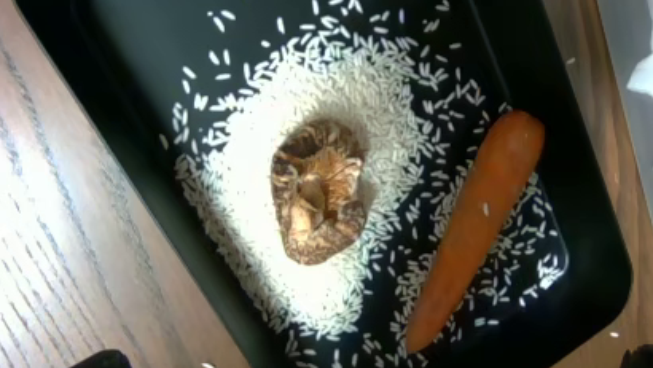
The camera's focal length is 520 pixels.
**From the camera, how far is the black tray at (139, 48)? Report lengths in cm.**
Estimated at 22.6 cm.

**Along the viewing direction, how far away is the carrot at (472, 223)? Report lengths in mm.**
248 mm from the camera.

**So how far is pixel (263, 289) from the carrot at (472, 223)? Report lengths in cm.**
Estimated: 10.6 cm.

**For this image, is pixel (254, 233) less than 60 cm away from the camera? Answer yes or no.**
yes

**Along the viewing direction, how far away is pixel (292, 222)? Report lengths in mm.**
I'd say 232 mm.

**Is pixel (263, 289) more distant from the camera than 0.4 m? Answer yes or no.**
no

